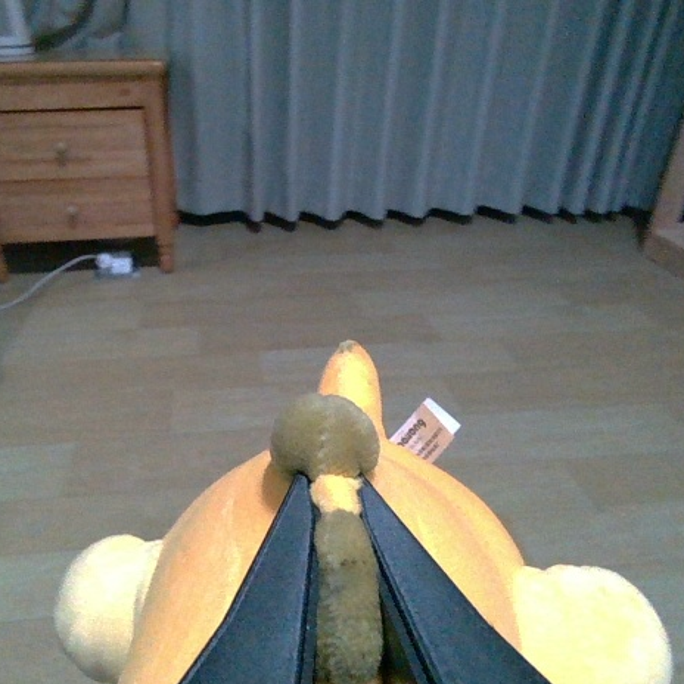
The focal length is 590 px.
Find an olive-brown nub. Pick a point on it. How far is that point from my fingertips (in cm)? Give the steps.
Where the fingertips would meet: pixel (322, 490), depth ≈ 10.0 cm
Olive-brown nub: pixel (322, 435), depth ≈ 9.5 cm
Forward = object depth - fingertip depth = 9.5 - 10.0 = -0.5 cm
Right of the fingertips ≈ -0.1 cm
Down from the fingertips ≈ -1.0 cm
Distance = √(forward² + right² + down²) = √((-0.5)² + (-0.1)² + (-1.0)²) = 1.1 cm
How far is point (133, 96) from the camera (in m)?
1.324
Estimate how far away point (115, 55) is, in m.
1.413
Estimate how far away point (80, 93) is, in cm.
129.5
